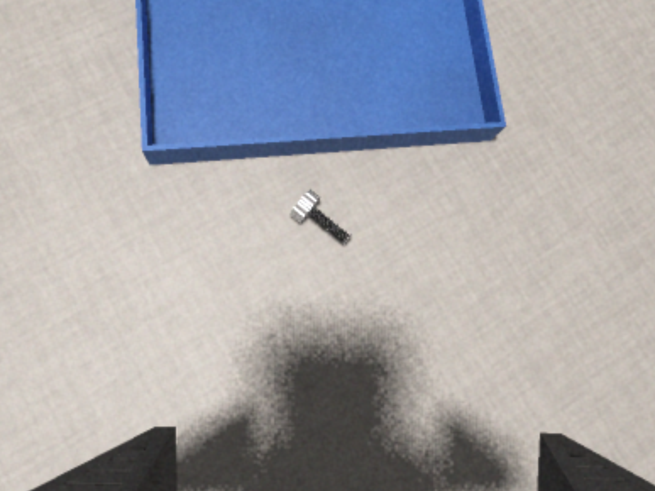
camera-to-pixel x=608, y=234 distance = 12.2 inches
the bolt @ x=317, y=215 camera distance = 11.2 inches
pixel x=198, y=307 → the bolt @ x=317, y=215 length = 2.5 inches
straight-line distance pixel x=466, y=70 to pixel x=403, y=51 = 1.3 inches
